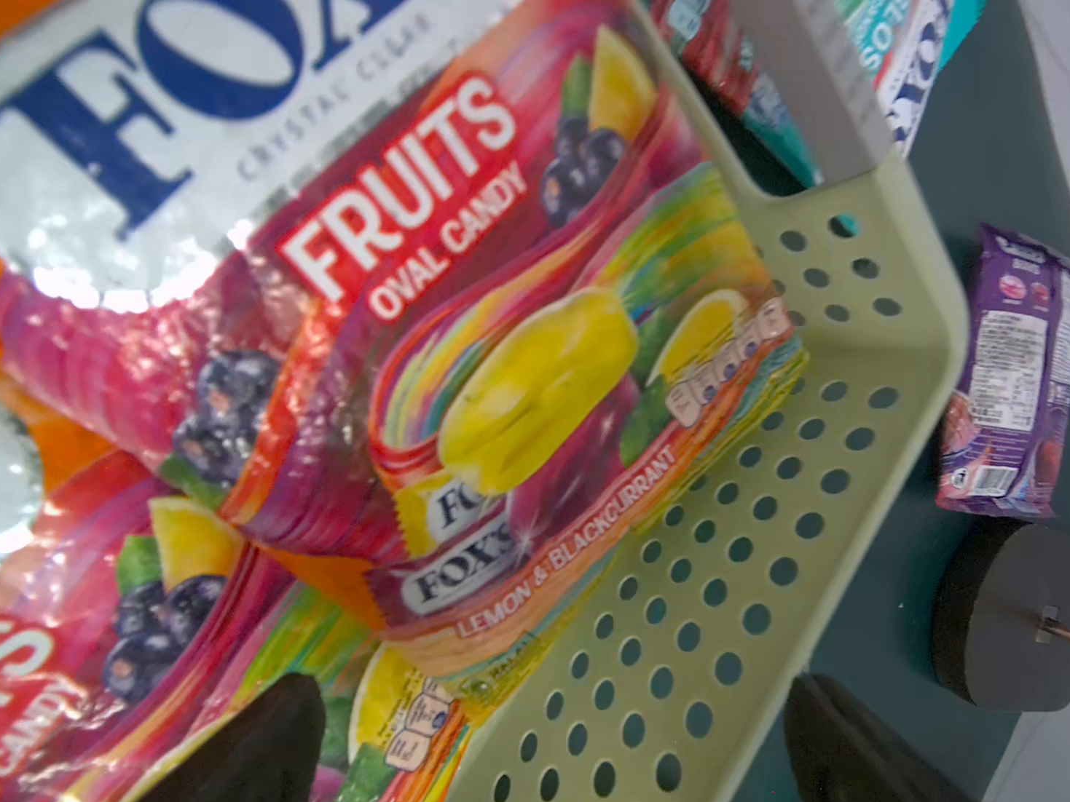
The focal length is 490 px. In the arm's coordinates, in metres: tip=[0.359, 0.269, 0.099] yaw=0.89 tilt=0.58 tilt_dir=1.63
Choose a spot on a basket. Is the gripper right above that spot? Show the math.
Basket: at (601, 774)
Spot straight below the gripper: (499, 640)
Error right in the picture ~ 0.037 m
Error up in the picture ~ -0.054 m
Picture right, in the arm's axes = (cos(yaw), sin(yaw)) = (cos(0.89), sin(0.89)) = (0.629, 0.777)
Picture up, in the arm's axes = (-sin(yaw), cos(yaw)) = (-0.777, 0.629)
Move = error right * picture right + error up * picture up = 0.037 * (0.629, 0.777) + (-0.054) * (-0.777, 0.629) = (0.065, -0.005) m
New position = tip + move = (0.359, 0.269) + (0.065, -0.005) = (0.424, 0.264) m
Length of the move = sqrt(0.065**2 + (-0.005)**2) = 0.065 m
Lined up (within 0.02 m)? 0.065 >= 0.02, so no
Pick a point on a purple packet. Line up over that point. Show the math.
Purple packet: at (1009, 407)
Spot straight below the gripper: (499, 640)
Error right in the picture ~ 0.333 m
Error up in the picture ~ 0.046 m
Picture right, in the arm's axes = (cos(yaw), sin(yaw)) = (cos(0.89), sin(0.89)) = (0.629, 0.777)
Picture up, in the arm's axes = (-sin(yaw), cos(yaw)) = (-0.777, 0.629)
Move = error right * picture right + error up * picture up = 0.333 * (0.629, 0.777) + 0.046 * (-0.777, 0.629) = (0.174, 0.288) m
New position = tip + move = (0.359, 0.269) + (0.174, 0.288) = (0.533, 0.557) m
Length of the move = sqrt(0.174**2 + 0.288**2) = 0.336 m
Already lined up (within 0.02 m)? 0.336 >= 0.02, so no
